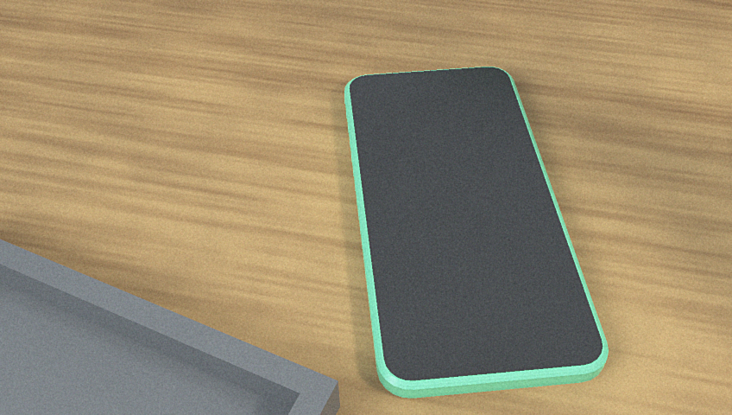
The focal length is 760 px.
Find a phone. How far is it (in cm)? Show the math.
Position in the image: (463, 239)
Edge pixels: (362, 242), (562, 218)
Apparent size = sqrt((562 - 362)**2 + (242 - 218)**2) = 201 px
True size ~ 6.8 cm
Depth = focal length * true size / apparent size = 760 * 6.8 / 201 = 25.7 cm
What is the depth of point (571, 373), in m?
0.218
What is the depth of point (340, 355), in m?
0.231
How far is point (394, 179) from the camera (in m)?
0.268
